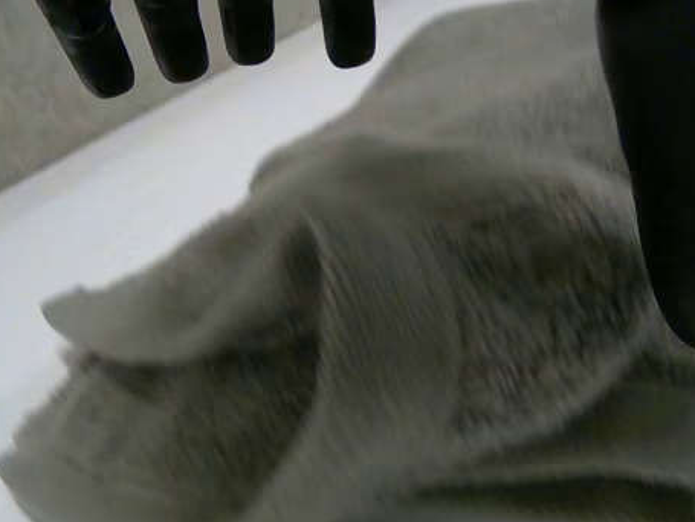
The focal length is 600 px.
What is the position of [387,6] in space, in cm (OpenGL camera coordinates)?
(5.4, 34.7, -80.7)

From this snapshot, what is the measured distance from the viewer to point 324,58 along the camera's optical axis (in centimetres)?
68.5

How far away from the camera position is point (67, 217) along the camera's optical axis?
19.27 inches

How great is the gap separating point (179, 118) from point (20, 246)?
243 millimetres

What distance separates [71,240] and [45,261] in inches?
1.10

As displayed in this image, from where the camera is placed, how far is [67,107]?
0.658m

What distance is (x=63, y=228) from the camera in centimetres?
47.2

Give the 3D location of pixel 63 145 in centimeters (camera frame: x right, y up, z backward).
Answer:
(-31.1, 12.7, -65.8)

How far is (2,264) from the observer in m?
0.446

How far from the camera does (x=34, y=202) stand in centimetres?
55.3

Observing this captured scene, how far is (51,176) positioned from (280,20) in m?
0.391

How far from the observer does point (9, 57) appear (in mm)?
611

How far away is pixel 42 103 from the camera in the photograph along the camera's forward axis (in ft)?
2.096

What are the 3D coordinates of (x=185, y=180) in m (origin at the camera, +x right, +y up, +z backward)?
(-0.127, 0.063, -0.474)

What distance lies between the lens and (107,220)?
1.485 feet
